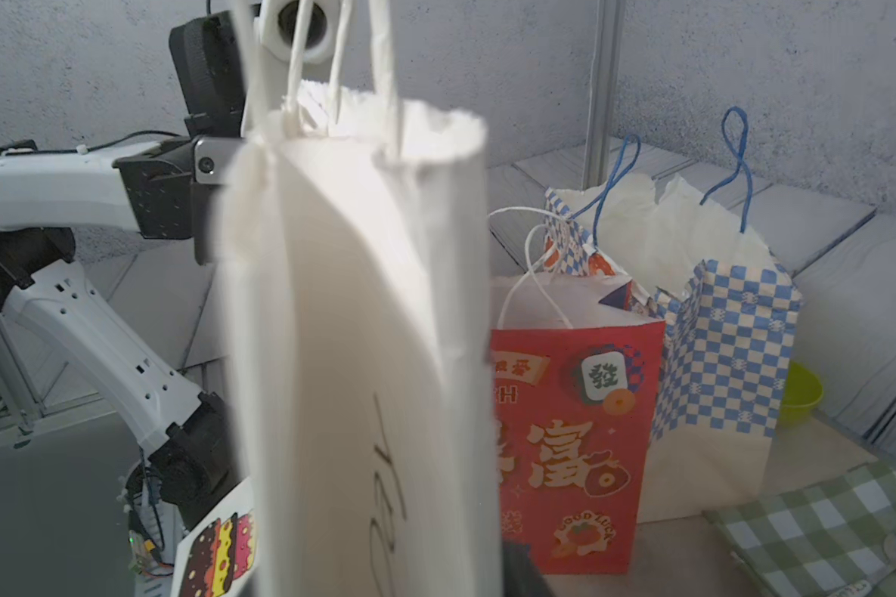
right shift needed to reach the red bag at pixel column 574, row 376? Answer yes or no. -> Yes
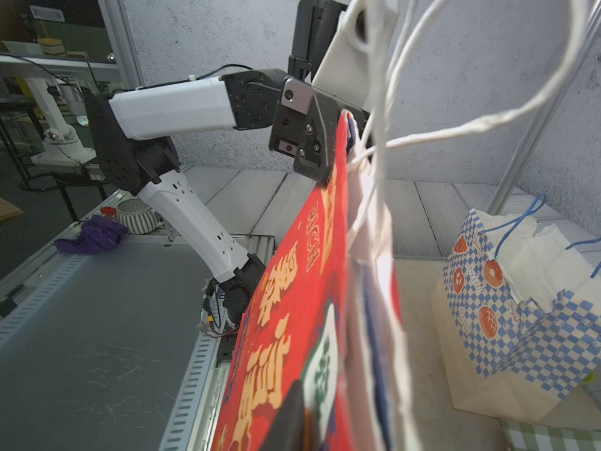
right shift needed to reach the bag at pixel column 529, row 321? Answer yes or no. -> Yes
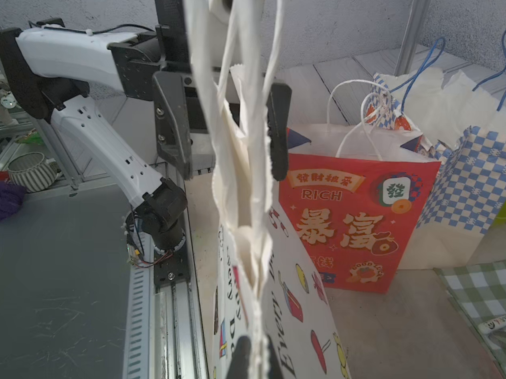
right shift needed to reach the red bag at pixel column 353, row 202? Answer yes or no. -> Yes
